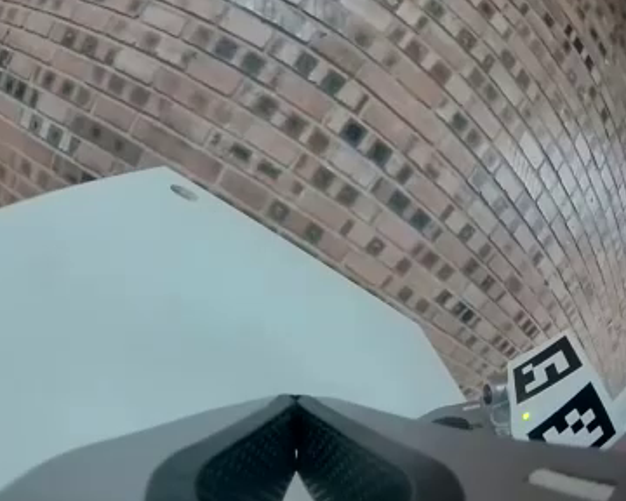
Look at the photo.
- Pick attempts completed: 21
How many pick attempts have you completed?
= I have completed 21 pick attempts.
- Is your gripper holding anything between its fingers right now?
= No, nothing can be seen held between the gripper's fingers.
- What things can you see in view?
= I can see a pale white surface, a brick-patterned surface, dark gripper fingers, and a white object with black-and-white square markers.
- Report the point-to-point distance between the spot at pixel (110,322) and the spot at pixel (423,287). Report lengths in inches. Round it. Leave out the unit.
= 29
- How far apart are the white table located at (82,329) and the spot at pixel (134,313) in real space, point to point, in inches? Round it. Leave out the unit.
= 2
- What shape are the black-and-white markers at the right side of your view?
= Square
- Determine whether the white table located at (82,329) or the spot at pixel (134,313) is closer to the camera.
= white table located at (82,329)
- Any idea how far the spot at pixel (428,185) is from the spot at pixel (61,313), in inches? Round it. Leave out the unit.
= 28
